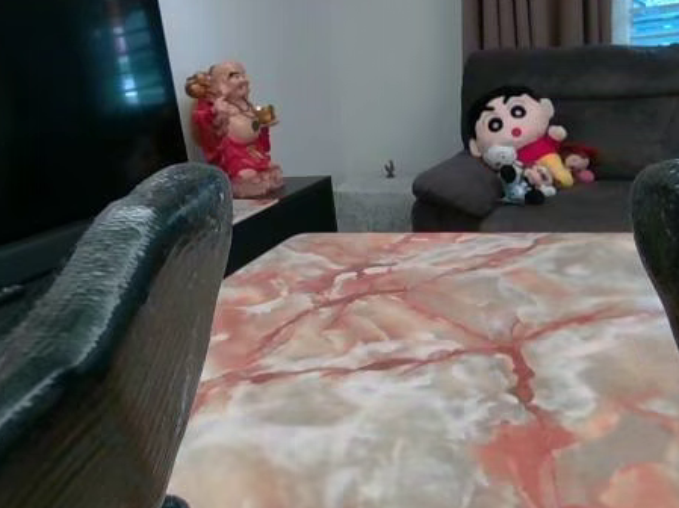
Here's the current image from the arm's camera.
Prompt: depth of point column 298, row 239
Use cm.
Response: Approximately 83.3 cm

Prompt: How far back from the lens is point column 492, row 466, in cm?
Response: Approximately 34.3 cm

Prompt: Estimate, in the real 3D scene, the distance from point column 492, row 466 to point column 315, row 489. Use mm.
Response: Approximately 97 mm

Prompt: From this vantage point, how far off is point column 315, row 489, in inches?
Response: Approximately 13.5 in

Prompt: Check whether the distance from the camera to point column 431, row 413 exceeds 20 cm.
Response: Yes

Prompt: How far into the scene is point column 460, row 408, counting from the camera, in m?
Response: Approximately 0.400 m

